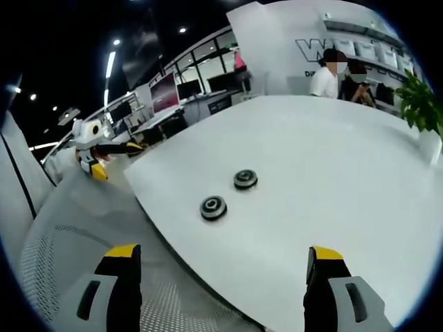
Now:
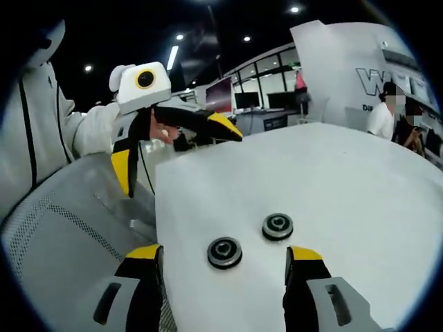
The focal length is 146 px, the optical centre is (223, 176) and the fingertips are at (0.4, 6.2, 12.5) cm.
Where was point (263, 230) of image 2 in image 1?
[235, 184]
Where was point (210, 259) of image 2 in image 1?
[203, 214]
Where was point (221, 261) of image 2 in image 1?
[212, 213]
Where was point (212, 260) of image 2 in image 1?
[205, 214]
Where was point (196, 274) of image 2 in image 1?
[195, 229]
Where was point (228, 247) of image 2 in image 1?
[214, 202]
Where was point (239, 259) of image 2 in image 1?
[225, 208]
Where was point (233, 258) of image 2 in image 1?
[221, 209]
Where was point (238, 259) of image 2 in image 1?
[224, 208]
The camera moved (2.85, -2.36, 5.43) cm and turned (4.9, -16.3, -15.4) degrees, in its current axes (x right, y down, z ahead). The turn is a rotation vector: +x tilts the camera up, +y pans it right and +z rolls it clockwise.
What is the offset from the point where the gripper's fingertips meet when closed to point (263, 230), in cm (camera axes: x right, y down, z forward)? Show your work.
Match in image 1: (235, 184)
Lens distortion: too large to triangulate
Estimated depth ~ 18.5 cm
Right of the camera ~ 5.5 cm
Down from the camera ~ 7.5 cm
Offset = (right, down, depth) - fingertips = (5.5, 7.5, 18.5) - (0.4, 6.2, 12.5) = (5.1, 1.3, 6.0) cm
If I closed now, would that point be between the fingertips? no
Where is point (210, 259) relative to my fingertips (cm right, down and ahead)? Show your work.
Match in image 1: (203, 214)
Lens distortion: too large to triangulate
Estimated depth ~ 15.2 cm
Right of the camera ~ -1.5 cm
Down from the camera ~ 9.7 cm
Offset = (right, down, depth) - fingertips = (-1.5, 9.7, 15.2) - (0.4, 6.2, 12.5) = (-1.9, 3.5, 2.7) cm
If I closed now, would that point be between the fingertips? no
